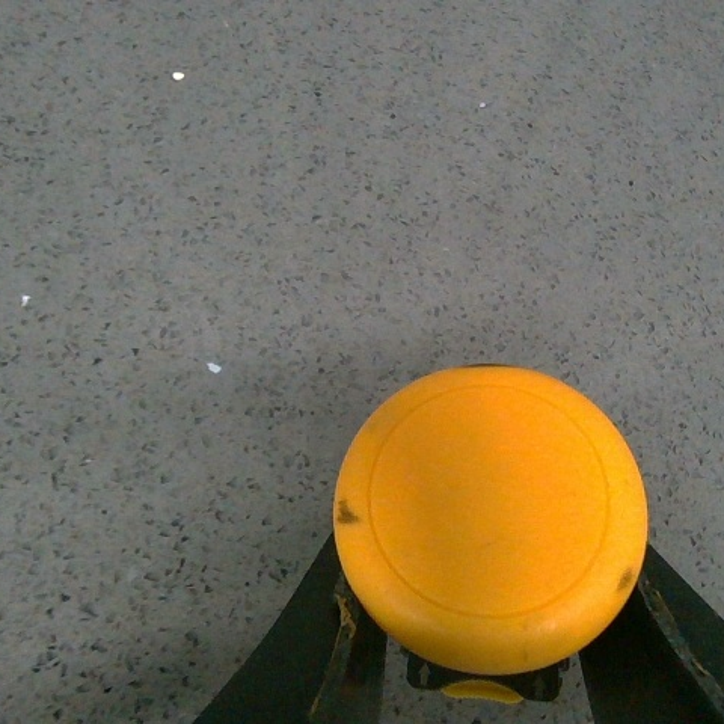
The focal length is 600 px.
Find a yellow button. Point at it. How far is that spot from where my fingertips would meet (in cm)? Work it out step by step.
Where the fingertips would meet: pixel (465, 498), depth: about 10.2 cm
Yellow button: pixel (489, 515), depth: about 6.9 cm
Forward = object depth - fingertip depth = 6.9 - 10.2 = -3.3 cm
Right of the fingertips: about 0.0 cm
Down from the fingertips: about -0.5 cm
Straight-line distance = sqrt(forward^2 + right^2 + down^2) = sqrt((-3.3)^2 + 0.0^2 + (-0.5)^2) = 3.3 cm
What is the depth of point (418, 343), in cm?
18.4
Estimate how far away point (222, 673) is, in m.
0.138
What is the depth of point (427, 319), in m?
0.188
